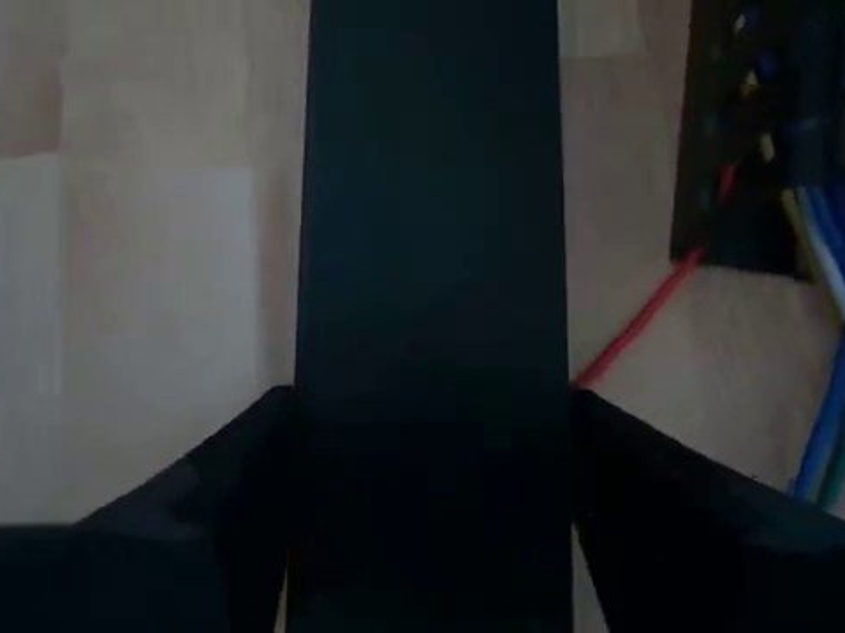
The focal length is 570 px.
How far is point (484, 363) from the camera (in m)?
0.11
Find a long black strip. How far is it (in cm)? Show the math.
Pixel: (432, 552)
Edge pixels: (298, 316), (564, 316)
Span in pixels = 564 − 298 = 266 px
Physical span ≈ 5.0 cm
Distance = focal length × physical span ÷ span in pixels = 570 × 5.0 ÷ 266 = 10.7 cm
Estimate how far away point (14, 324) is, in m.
0.13
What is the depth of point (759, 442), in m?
0.11
